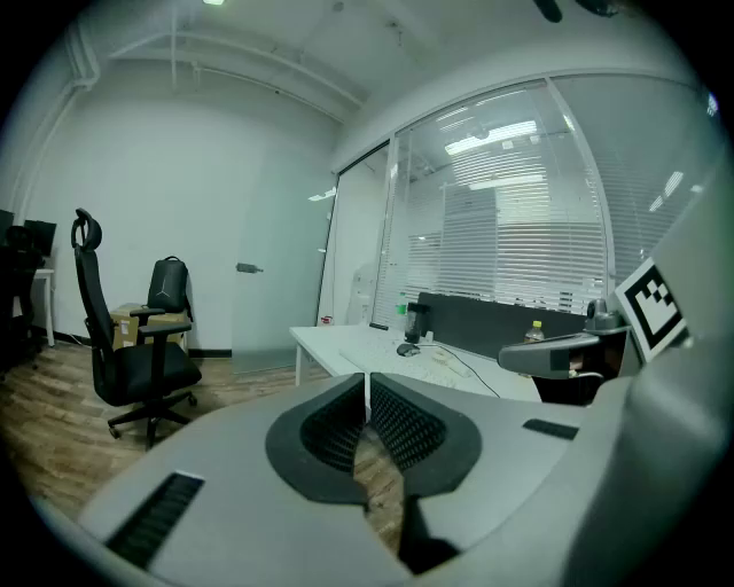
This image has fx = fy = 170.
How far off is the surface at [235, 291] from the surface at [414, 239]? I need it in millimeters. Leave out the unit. 1525
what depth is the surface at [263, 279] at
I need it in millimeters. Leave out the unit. 1486
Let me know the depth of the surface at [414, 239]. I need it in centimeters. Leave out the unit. 105.9
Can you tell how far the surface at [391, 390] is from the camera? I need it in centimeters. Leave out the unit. 8.7
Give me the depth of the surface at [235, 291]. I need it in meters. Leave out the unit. 1.326
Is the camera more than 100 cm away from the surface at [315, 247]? Yes.
